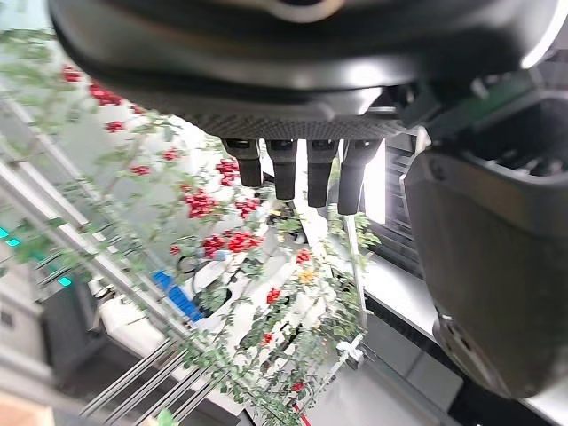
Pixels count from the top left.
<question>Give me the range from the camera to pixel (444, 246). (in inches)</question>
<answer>Approximately 3.0 inches.</answer>
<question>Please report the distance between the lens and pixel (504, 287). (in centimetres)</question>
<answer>Approximately 6.6 centimetres.</answer>
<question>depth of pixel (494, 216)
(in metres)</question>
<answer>0.061 metres.</answer>
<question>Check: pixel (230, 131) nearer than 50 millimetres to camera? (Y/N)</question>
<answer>N</answer>
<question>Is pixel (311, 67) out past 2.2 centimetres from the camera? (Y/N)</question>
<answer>Y</answer>
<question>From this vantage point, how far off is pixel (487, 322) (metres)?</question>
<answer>Roughly 0.074 metres from the viewpoint.</answer>
